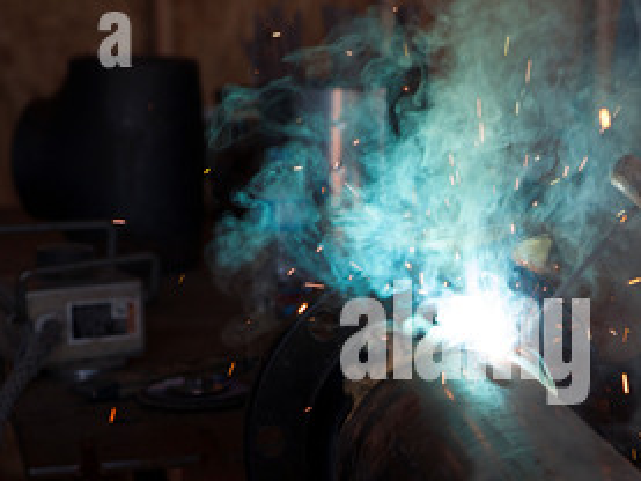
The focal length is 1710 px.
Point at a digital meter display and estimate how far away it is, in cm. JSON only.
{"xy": [100, 320], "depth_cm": 205.8}
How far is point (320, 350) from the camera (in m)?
1.40
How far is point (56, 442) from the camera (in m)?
1.81
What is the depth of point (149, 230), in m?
2.70
